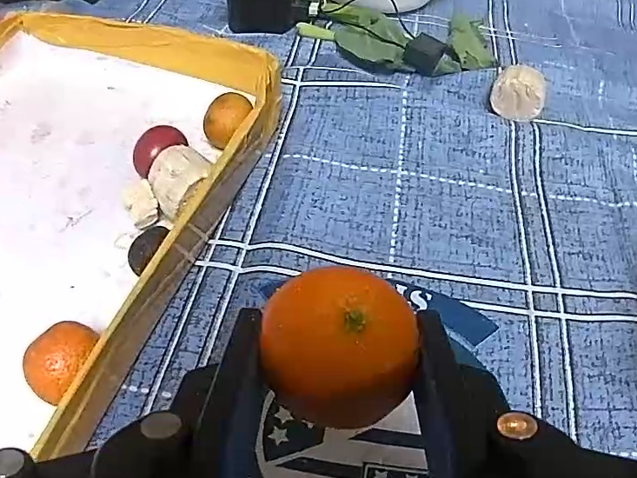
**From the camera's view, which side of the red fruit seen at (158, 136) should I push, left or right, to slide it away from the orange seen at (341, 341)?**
right

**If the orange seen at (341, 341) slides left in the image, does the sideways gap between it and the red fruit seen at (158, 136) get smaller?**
yes

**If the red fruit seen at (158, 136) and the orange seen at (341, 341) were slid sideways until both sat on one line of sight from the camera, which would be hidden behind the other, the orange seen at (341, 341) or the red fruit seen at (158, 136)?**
the red fruit

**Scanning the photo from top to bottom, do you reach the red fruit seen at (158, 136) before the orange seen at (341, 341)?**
yes

